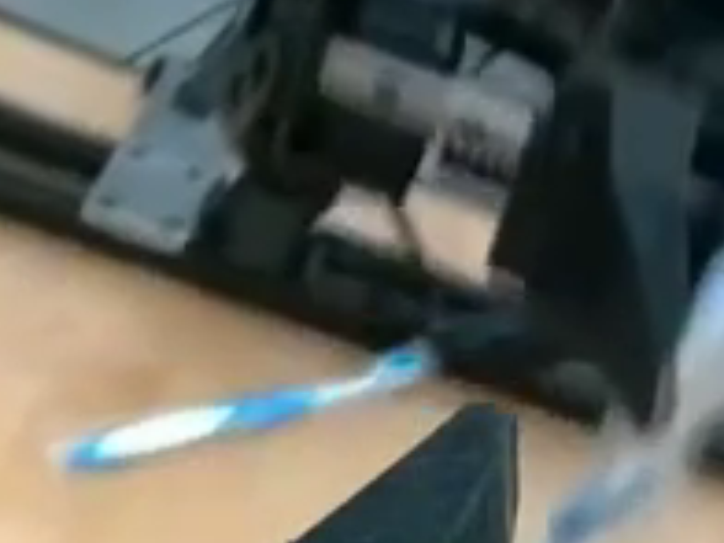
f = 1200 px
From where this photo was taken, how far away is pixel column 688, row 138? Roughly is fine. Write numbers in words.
two hundred forty-two millimetres
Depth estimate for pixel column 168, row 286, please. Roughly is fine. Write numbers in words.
six hundred three millimetres
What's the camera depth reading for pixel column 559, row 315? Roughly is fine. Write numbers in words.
two hundred fifty millimetres
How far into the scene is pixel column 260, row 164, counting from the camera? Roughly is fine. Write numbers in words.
five hundred eighty-nine millimetres
